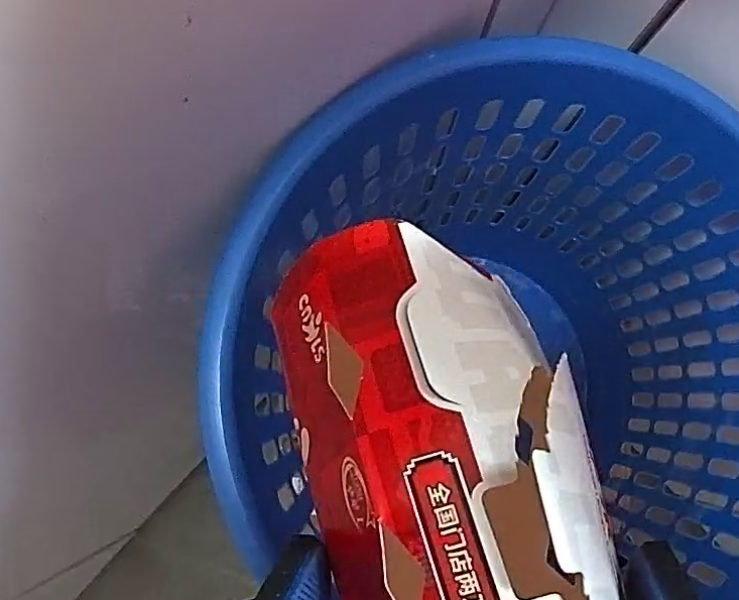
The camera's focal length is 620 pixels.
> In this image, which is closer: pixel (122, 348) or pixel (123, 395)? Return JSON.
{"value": "pixel (122, 348)"}
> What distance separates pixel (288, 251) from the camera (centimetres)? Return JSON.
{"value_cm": 22.3}
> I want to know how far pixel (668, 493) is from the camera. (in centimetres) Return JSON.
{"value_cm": 28.4}
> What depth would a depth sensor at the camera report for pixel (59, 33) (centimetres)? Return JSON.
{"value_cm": 9.2}
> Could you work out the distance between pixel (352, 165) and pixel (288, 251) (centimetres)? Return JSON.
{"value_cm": 4.0}
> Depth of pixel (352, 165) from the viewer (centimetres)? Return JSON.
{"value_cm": 23.0}
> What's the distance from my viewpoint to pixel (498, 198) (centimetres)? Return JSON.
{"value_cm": 32.2}
